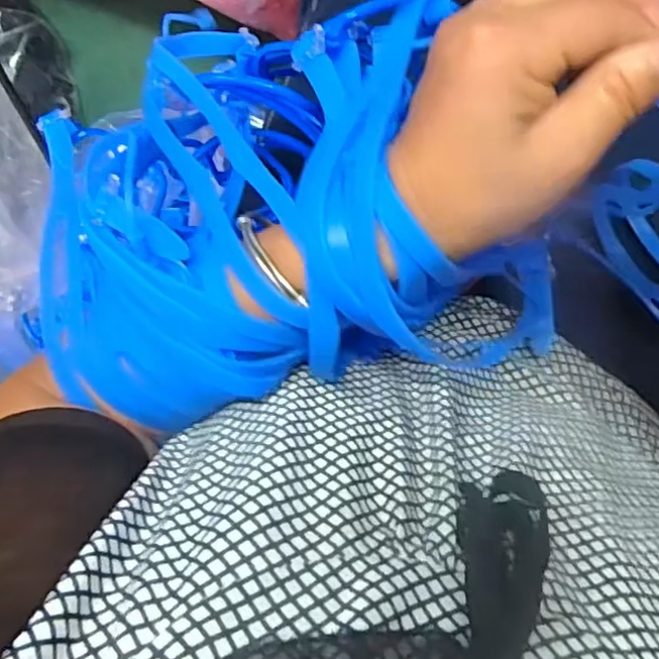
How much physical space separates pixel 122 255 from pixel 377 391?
0.127 metres

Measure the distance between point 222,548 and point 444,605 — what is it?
7.2cm

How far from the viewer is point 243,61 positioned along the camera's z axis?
13.16 inches

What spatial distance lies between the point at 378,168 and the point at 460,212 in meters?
0.033

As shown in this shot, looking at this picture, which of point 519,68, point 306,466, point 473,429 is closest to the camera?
point 519,68

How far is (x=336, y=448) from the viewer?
25.6 centimetres

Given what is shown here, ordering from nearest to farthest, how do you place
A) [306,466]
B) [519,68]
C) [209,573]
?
[519,68], [209,573], [306,466]

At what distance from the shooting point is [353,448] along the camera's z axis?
258 millimetres

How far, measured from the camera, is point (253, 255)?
9.62 inches

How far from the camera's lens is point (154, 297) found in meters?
0.259

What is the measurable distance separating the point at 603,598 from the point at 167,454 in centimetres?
16.9

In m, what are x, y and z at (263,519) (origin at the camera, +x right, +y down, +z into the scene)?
(-0.022, 0.058, 0.220)

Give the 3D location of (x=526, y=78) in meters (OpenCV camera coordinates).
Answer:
(0.059, -0.076, 0.181)

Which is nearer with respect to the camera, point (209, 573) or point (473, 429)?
point (209, 573)

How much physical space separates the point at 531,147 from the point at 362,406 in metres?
0.136

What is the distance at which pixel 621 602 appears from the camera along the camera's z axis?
238mm

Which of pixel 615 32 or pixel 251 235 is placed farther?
pixel 251 235

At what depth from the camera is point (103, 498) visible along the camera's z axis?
0.232m

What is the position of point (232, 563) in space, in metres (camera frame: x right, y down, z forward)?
(-0.030, 0.067, 0.206)

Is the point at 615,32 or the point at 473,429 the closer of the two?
the point at 615,32

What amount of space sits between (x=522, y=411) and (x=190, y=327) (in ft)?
0.534

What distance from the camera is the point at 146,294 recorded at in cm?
25.9

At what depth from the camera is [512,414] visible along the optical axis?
0.311 metres
